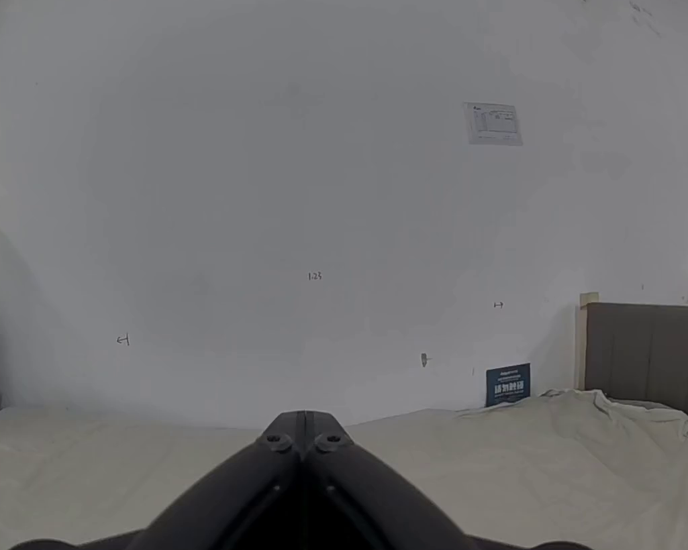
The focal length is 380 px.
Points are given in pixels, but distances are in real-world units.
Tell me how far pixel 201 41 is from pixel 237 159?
513 millimetres

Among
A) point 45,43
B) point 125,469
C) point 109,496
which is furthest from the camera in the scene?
point 45,43

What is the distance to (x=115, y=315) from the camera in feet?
3.62

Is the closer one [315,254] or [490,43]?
[315,254]

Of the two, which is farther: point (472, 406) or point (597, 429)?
point (472, 406)

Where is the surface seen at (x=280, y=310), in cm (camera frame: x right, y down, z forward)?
(-19.3, 11.2, 115.9)

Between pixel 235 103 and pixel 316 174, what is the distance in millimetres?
375

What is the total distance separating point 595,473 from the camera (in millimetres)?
608

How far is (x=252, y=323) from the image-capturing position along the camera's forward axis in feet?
3.77

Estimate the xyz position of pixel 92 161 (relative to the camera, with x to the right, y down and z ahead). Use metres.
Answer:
(-0.879, -0.395, 1.100)

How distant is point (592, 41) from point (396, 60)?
1052 millimetres

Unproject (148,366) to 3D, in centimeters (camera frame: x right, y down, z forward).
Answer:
(-62.8, 31.0, 111.0)

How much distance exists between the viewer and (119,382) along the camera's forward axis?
1.10 m

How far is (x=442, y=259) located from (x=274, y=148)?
2.138ft

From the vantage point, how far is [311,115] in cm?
118.2

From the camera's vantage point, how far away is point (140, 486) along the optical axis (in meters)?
0.65

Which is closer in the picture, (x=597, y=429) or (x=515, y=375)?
(x=597, y=429)

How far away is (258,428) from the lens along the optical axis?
1.13 meters

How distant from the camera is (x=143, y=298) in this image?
1.11 metres

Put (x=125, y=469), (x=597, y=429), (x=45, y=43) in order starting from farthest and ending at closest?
(x=45, y=43) > (x=597, y=429) > (x=125, y=469)

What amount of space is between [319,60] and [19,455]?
1.51 meters

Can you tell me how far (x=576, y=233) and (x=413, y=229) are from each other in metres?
0.66

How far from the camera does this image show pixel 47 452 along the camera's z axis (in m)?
0.69
